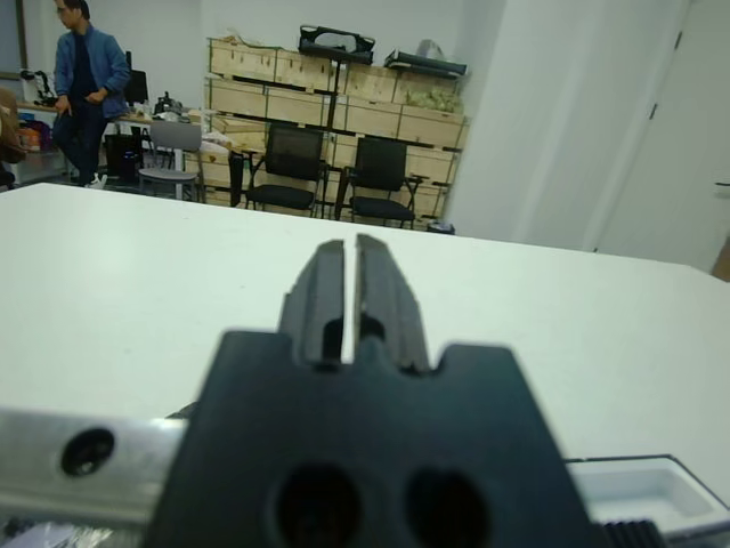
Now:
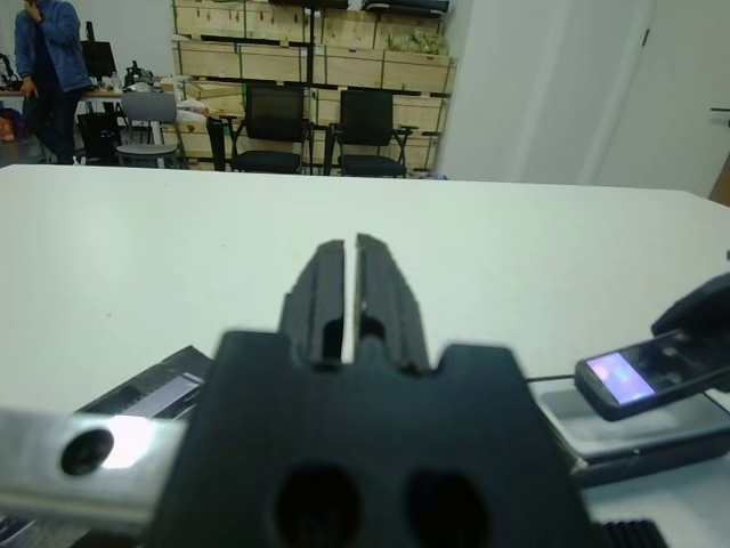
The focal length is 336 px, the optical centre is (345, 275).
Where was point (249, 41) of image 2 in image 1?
[277, 85]
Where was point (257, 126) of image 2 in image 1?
[275, 162]
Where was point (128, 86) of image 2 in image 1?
[157, 113]
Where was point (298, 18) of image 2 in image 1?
[324, 69]
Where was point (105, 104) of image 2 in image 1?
[133, 128]
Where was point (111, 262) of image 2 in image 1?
[132, 294]
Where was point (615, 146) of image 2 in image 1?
[619, 211]
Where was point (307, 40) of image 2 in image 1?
[331, 89]
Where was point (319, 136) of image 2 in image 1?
[334, 177]
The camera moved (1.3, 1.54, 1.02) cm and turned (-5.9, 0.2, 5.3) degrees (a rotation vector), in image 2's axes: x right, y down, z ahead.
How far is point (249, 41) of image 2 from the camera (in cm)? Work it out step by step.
Match in image 1: (277, 85)
Lens distortion: small
Without the rotation = (277, 85) rotated by (5.9, -0.2, -5.3) degrees = (251, 44)
Shift in y = 44 - 41 = 3 px, too small to triangulate
Depth by eye ≈ 232.3 cm
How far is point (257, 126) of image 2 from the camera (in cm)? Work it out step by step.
Match in image 1: (275, 162)
Lens distortion: small
Without the rotation = (275, 162) rotated by (5.9, -0.2, -5.3) degrees = (259, 129)
Shift in y = 129 - 126 = 3 px, too small to triangulate
Depth by eye ≈ 219.8 cm
